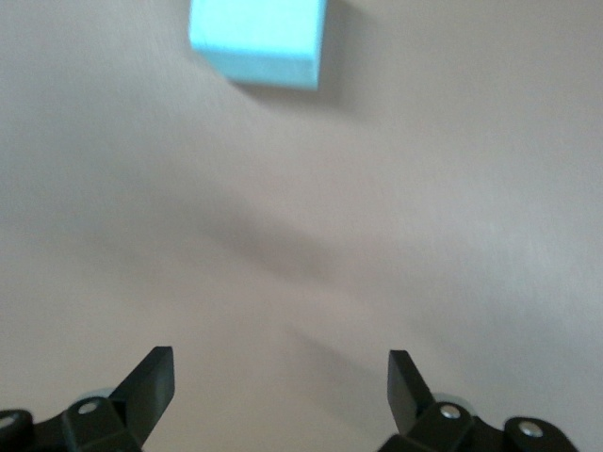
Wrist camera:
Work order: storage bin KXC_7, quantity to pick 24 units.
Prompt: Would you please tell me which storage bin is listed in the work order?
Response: The storage bin listed is KXC_7.

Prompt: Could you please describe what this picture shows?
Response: A light blue block sits on a plain, pale surface at the top of the view, with two black gripper fingers reaching in from the bottom corners.

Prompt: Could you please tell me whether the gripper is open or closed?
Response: It is open.

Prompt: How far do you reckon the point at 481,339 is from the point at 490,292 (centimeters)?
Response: 3.3 centimetres.

